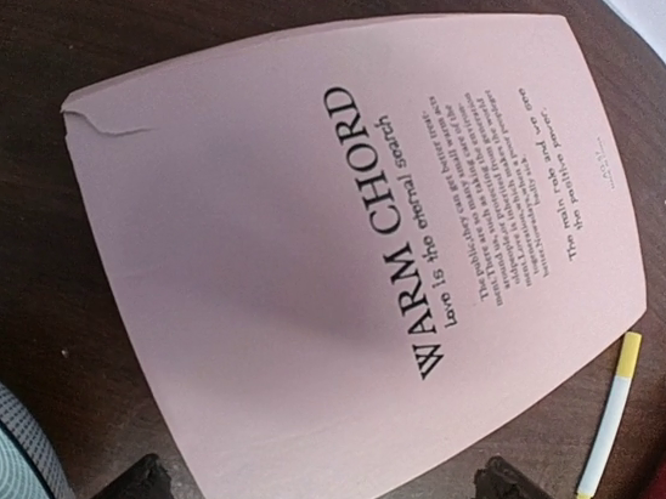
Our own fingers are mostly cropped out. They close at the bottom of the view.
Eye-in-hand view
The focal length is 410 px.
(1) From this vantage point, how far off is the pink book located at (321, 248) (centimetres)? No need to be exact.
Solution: about 12 cm
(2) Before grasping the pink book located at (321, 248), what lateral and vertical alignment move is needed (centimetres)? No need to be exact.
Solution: left by 0 cm, up by 4 cm
